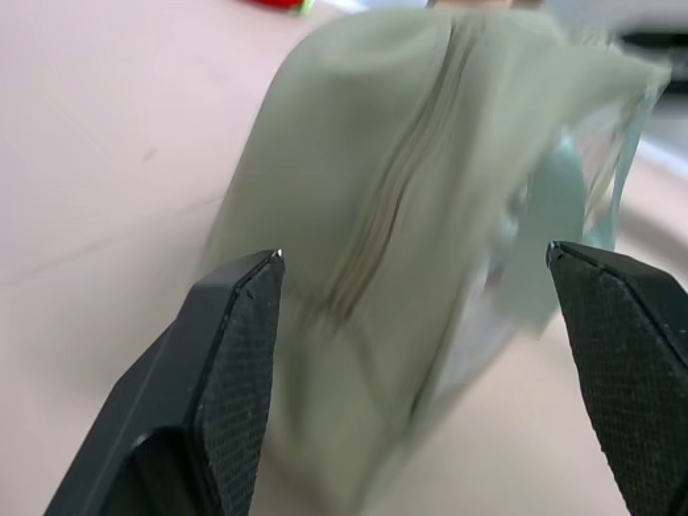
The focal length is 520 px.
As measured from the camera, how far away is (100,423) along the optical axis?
0.204 ft

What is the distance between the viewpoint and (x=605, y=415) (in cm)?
7.9

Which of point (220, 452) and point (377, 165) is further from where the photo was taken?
point (377, 165)

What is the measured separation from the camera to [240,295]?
0.078 meters

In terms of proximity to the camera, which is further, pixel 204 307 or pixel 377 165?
pixel 377 165

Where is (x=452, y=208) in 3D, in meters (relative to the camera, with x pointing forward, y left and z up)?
(0.131, -0.028, 0.013)

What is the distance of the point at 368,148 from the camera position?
14.6 centimetres

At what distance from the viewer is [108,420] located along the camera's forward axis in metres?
0.062

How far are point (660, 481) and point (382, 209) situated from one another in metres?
0.093

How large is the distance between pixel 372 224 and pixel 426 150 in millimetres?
25

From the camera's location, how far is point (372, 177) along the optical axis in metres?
0.145

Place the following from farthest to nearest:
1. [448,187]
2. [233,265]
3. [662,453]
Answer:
[448,187], [233,265], [662,453]

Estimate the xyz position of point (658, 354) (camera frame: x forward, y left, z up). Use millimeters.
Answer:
(64, -40, -12)

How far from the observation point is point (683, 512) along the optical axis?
6.2 centimetres

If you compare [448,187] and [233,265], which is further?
[448,187]

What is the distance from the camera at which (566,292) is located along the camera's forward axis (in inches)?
3.79

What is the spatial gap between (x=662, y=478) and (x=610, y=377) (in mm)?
16

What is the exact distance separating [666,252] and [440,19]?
14.06 inches

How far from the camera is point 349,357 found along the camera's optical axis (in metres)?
0.142

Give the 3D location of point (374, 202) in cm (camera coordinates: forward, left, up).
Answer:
(14.4, -0.9, 1.6)

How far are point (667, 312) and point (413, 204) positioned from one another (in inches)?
3.08

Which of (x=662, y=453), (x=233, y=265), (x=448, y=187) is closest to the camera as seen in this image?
(x=662, y=453)
